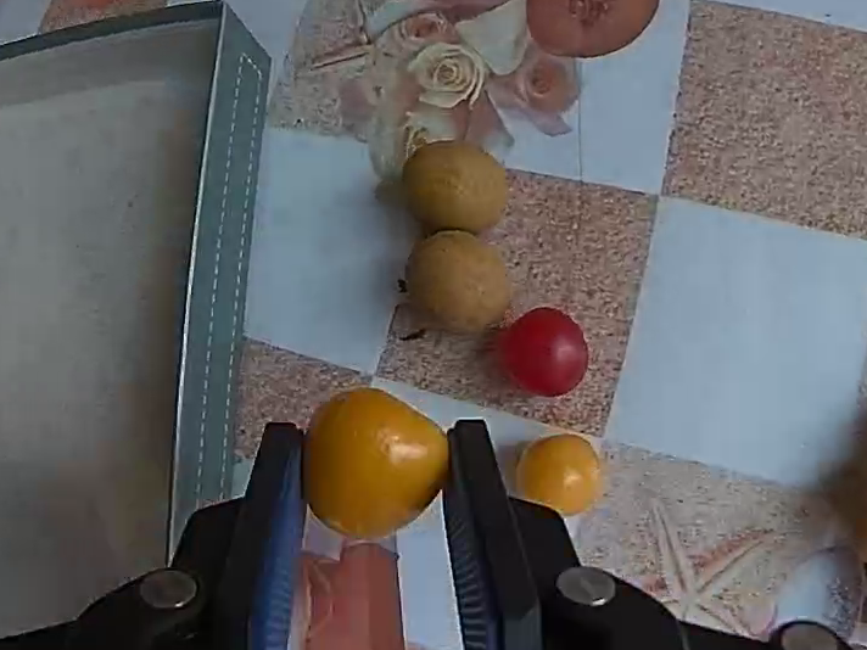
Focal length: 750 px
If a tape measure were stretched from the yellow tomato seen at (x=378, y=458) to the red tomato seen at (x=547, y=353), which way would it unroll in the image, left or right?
right
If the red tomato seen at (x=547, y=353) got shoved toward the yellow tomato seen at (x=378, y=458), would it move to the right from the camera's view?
no
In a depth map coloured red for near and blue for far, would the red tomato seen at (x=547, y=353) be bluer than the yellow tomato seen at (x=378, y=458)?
yes
